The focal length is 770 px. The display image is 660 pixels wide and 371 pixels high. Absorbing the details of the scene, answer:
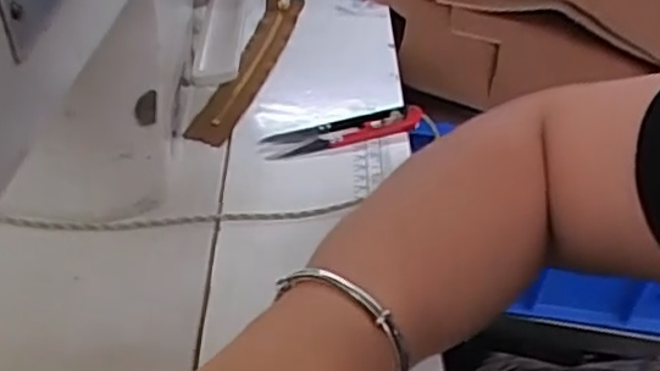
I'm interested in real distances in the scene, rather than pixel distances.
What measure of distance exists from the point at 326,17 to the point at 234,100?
142 mm

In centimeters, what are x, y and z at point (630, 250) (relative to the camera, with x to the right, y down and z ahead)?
(13.1, 2.9, 35.5)

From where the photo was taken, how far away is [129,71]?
339 millimetres

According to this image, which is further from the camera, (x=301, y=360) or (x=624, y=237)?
(x=624, y=237)

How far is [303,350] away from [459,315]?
3.77 inches

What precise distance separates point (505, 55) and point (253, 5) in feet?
0.690

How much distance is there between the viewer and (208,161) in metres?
0.438

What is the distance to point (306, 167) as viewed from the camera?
1.509 feet

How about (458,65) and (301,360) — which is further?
(458,65)

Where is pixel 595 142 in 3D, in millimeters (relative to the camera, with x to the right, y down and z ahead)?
(119, -19, 365)

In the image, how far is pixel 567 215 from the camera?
36.1cm

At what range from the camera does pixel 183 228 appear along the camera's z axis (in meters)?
0.401

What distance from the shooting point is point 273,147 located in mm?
461

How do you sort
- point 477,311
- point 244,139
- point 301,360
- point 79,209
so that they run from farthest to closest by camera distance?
point 244,139 > point 79,209 > point 477,311 > point 301,360

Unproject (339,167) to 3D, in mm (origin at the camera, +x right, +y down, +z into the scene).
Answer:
(5, -10, 460)

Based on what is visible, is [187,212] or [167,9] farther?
[167,9]

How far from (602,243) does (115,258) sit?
9.07 inches

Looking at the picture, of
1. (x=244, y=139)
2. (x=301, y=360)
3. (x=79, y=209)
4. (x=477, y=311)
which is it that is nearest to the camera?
(x=301, y=360)

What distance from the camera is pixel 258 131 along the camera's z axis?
47.3 centimetres

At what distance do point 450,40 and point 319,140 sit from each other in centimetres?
21.7

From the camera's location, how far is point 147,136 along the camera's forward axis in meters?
0.375

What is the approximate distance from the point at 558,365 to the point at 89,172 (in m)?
0.666

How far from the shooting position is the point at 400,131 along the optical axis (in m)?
0.488
